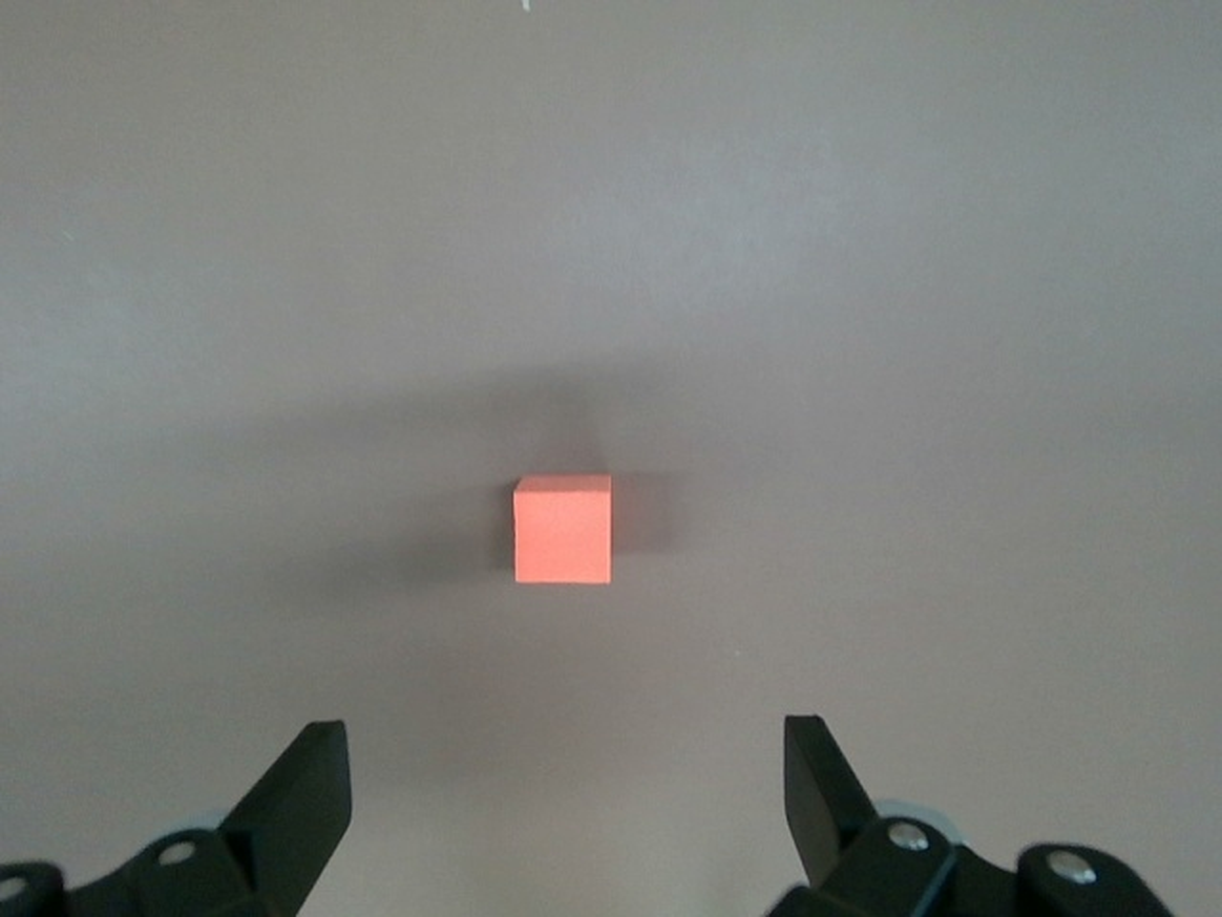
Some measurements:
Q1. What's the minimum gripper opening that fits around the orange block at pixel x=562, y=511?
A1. 6.0 centimeters

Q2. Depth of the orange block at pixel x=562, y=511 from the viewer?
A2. 47.3 centimeters

